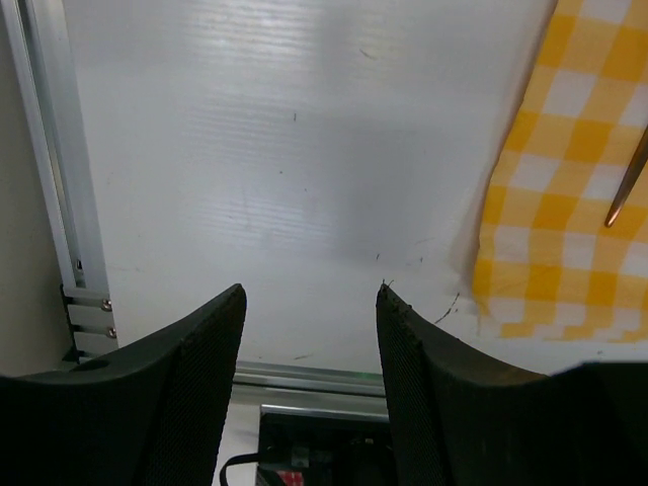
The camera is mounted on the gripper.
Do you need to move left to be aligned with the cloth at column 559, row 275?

No

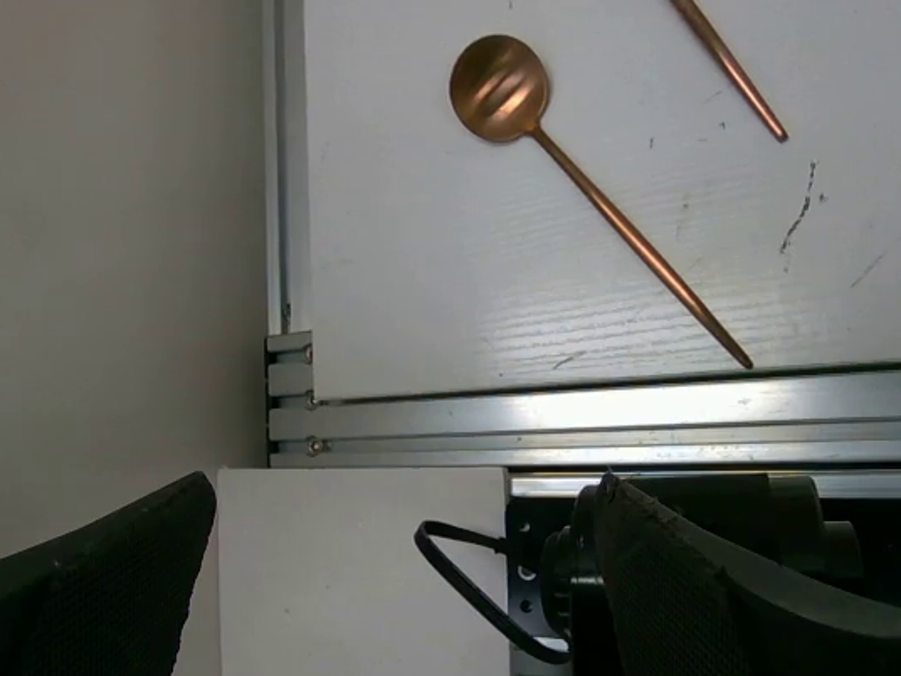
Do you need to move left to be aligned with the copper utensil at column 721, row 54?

No

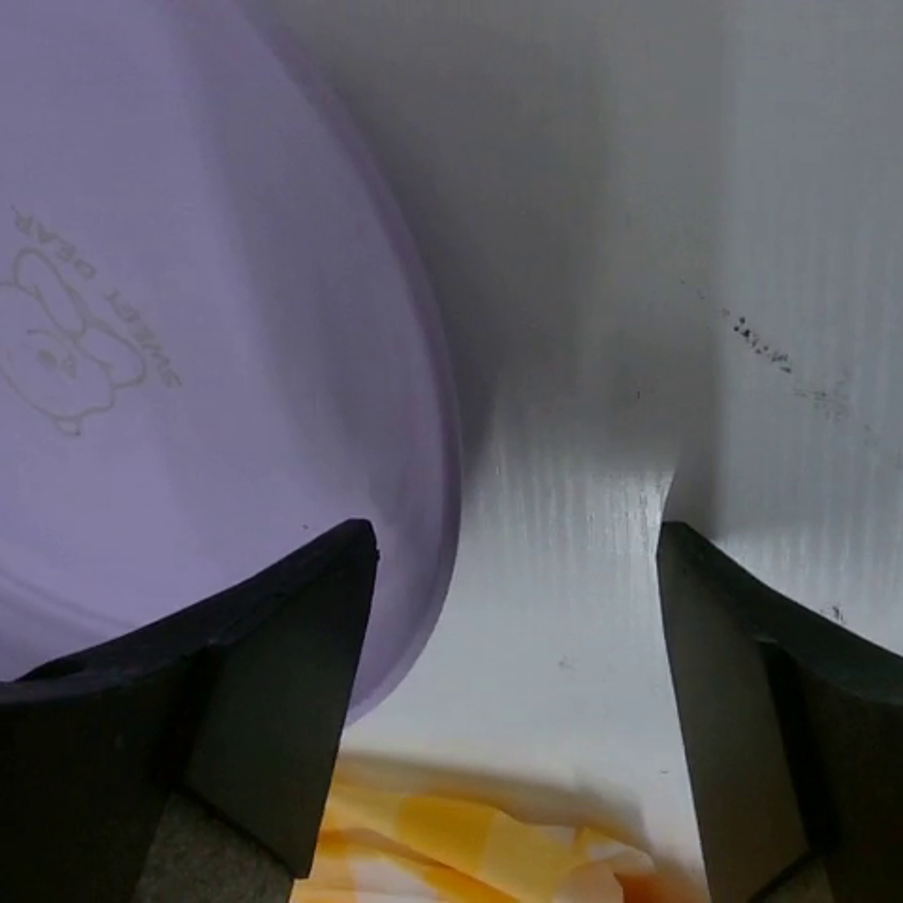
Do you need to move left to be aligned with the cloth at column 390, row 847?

Yes

